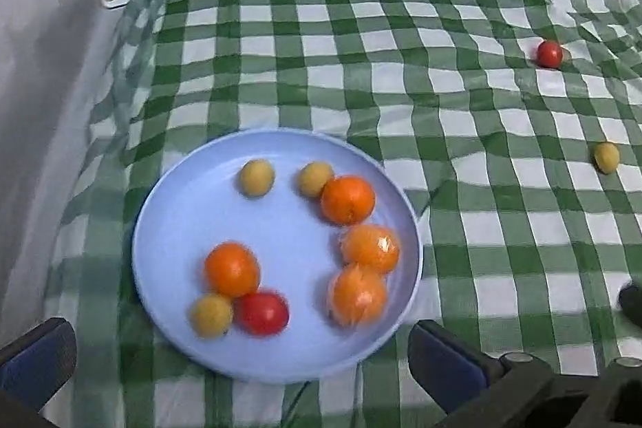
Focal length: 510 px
the blue plate/the red fruit at pixel (261, 313) closer to camera = red fruit
the red fruit at pixel (261, 313) width (real) (cm) = 3.3
the small yellow fruit at pixel (211, 313) est. width (cm) = 2.7
the small yellow fruit at pixel (211, 313) depth from viewpoint (cm) = 31.5
